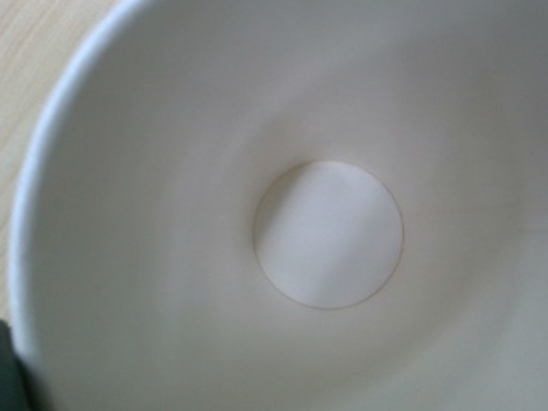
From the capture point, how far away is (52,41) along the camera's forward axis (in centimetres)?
16.8

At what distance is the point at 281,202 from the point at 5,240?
0.414ft

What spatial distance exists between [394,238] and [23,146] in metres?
0.163

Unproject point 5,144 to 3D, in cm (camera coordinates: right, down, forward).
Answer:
(-11.9, -2.7, 16.9)

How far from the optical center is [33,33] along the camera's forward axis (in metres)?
0.169

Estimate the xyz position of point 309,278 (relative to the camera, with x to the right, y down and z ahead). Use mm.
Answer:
(13, 26, 133)

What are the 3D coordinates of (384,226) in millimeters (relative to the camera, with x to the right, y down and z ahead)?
(39, 8, 131)

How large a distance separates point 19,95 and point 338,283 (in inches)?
6.32

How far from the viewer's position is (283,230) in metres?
0.136

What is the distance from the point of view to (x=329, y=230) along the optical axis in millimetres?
134

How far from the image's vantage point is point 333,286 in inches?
5.16

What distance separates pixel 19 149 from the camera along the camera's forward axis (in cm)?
16.8

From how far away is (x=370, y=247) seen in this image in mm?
132

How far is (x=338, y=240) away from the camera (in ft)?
0.437

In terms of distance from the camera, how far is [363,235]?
0.132 m
